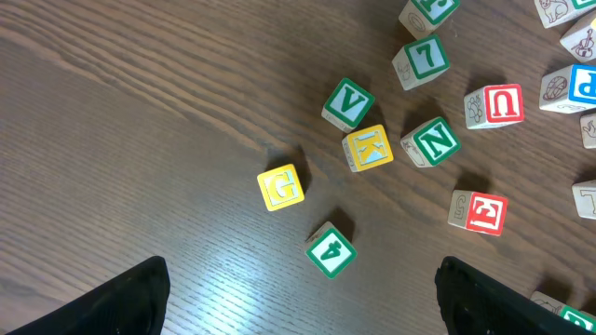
The point at (369, 243) — depth?
A: 26.4 cm
B: 8.4 cm
C: 4.8 cm
D: 14.9 cm
Answer:
A
What's the depth of the point at (231, 140) in this frame?
A: 12.9 cm
B: 26.6 cm
Answer:
B
Distance from the point at (243, 260) to the point at (538, 130)?
A: 28.5 cm
B: 13.2 cm
C: 61.4 cm
Answer:
A
How far would I have to move to get from the point at (231, 140) to the point at (369, 243) in a straight line?
A: 47.7 cm
B: 8.5 cm
C: 26.8 cm
D: 15.1 cm
Answer:
D
